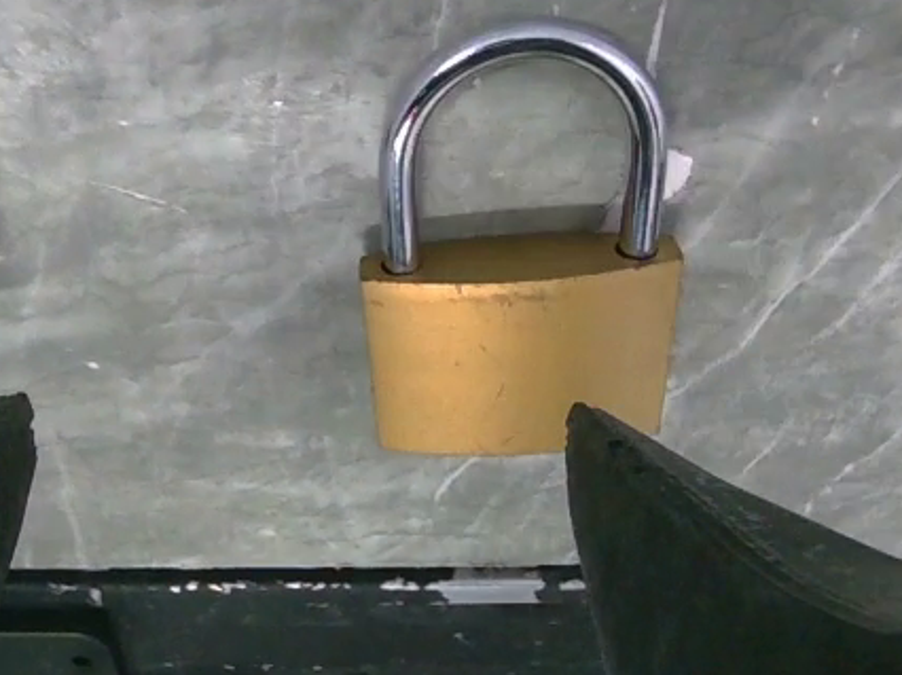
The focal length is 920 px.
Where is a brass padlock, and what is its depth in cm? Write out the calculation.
Position in the image: (519, 322)
Edges: (366, 256), (659, 223)
Apparent size = √((659 - 366)² + (256 - 223)²) = 295 px
True size ≈ 6.1 cm
Depth = focal length · true size / apparent size = 920 · 6.1 / 295 = 19.0 cm
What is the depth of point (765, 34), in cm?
16.9
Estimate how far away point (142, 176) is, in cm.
19.2
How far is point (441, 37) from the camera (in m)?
0.17
